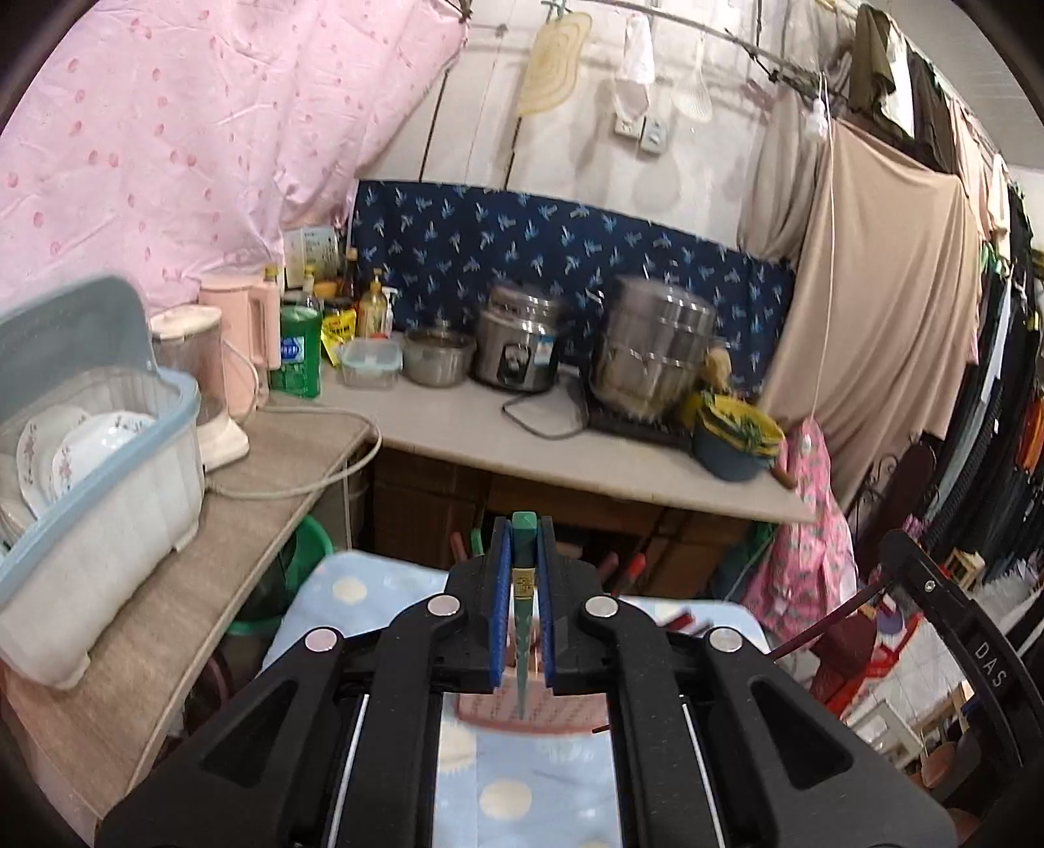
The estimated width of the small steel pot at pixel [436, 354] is 174 mm.
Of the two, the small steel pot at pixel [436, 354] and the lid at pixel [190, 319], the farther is the small steel pot.
